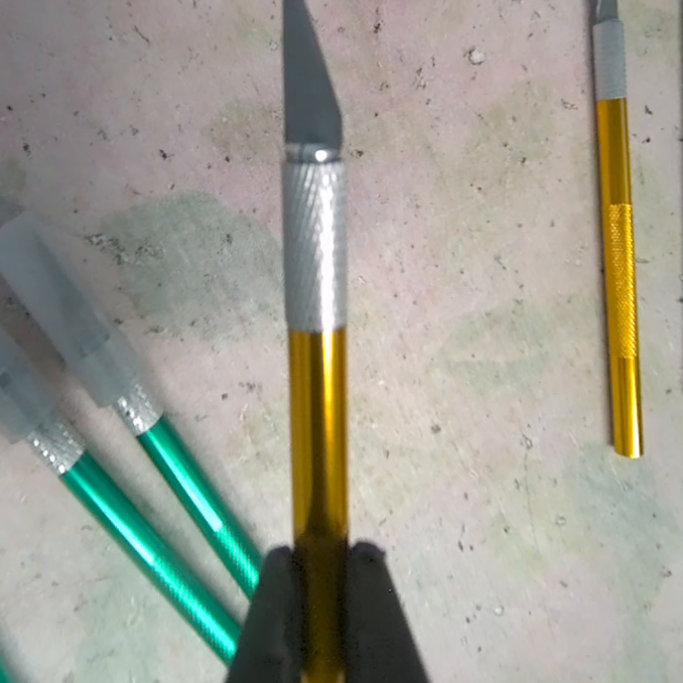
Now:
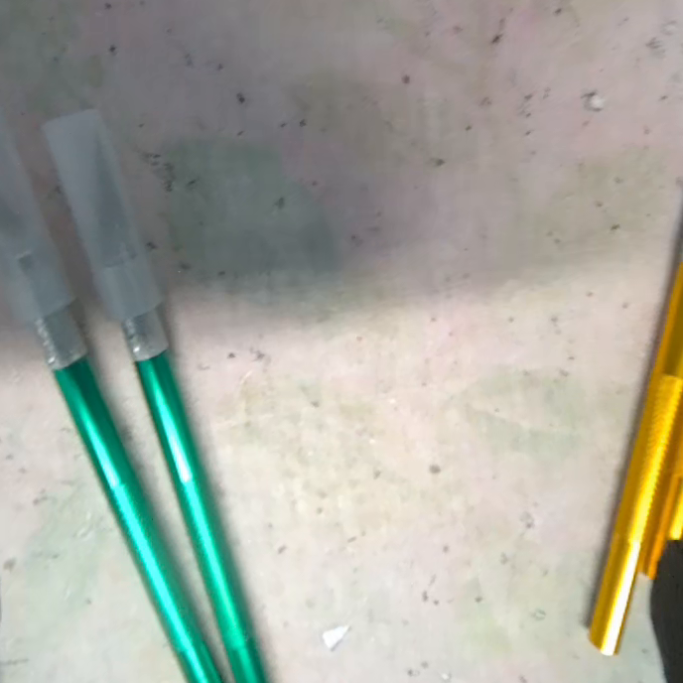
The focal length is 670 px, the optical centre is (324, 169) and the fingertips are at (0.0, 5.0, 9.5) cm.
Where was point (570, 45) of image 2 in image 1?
[441, 13]
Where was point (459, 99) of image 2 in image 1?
[360, 92]
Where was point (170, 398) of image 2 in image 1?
[180, 458]
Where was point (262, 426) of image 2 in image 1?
[272, 451]
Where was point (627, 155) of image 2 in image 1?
[516, 94]
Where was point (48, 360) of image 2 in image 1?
[50, 468]
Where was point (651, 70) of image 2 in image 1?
[514, 15]
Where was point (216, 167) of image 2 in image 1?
[159, 226]
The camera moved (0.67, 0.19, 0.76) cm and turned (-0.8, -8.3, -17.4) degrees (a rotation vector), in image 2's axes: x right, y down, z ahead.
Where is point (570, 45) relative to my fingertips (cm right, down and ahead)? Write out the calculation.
Match in image 1: (441, 13)
Lens distortion: small, but non-square pixels can throw off triangulation
Depth ≈ 15.4 cm
Right of the camera ≈ 5.7 cm
Down from the camera ≈ -2.7 cm
Offset = (right, down, depth) - fingertips = (5.7, -2.7, 15.4) - (0.0, 5.0, 9.5) = (5.7, -7.7, 5.9) cm
Between the fingers? no
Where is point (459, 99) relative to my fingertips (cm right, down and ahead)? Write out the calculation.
Match in image 1: (360, 92)
Lens distortion: small
With the camera's turn undone = (360, 92) rotated by (0.8, 8.3, 17.4) degrees = (481, 110)
Disparity in x = 481 - 459 = 22 px
Pixels from centre = 481 - 324 = 157 px
Depth = (focal length × move right - pixels from centre × move ahead) / disparity = (670 × 0.67 - 157 × 0.76) / 22 = (448.9 - 119.32) / 22 = 329.58 / 22 = 15.0 cm
Right of the camera = (x - centre x) × depth / focal length = (459 - 324) × 15.0 / 670 = 3.0 cm
Down from the camera = (y - centre y) × depth / focal length = (99 - 169) × 15.0 / 670 = -1.6 cm
Offset = (right, down, depth) - fingertips = (3.0, -1.6, 15.0) - (0.0, 5.0, 9.5) = (3.0, -6.6, 5.5) cm
Between the fingers? no
